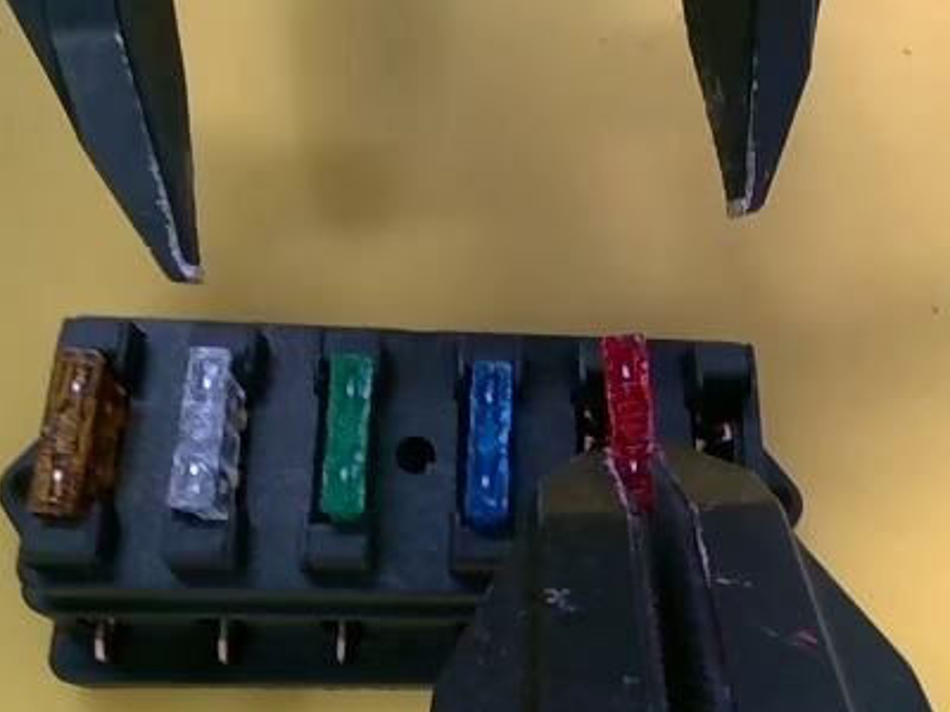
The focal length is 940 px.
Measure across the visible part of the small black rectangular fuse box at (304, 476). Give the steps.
Physical size ≈ 5.0 cm
Endpoints: (304, 328), (304, 684)
Size in the image = 684 − 328 = 356 px
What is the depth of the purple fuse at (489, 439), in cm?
13.0
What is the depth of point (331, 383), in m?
0.13
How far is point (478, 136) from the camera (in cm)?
17.0
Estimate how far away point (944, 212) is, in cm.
17.8
